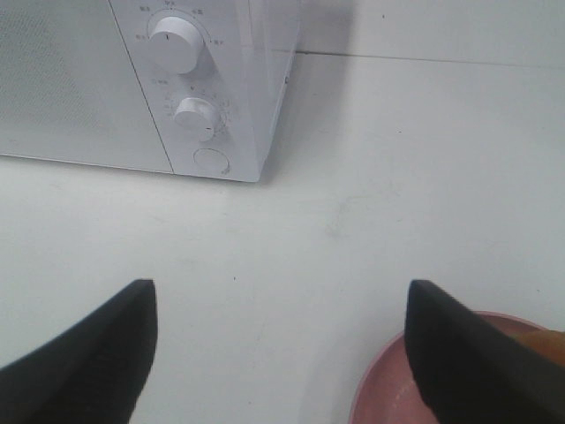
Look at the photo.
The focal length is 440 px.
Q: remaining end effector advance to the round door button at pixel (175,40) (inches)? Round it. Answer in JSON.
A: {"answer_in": 9}
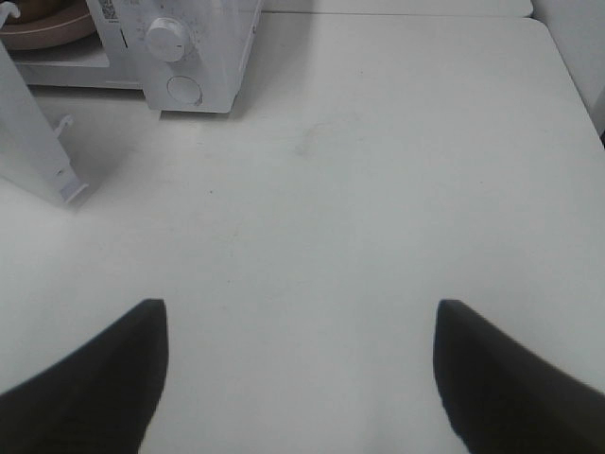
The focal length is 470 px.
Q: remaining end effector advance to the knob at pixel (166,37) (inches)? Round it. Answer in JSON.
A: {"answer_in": 14}
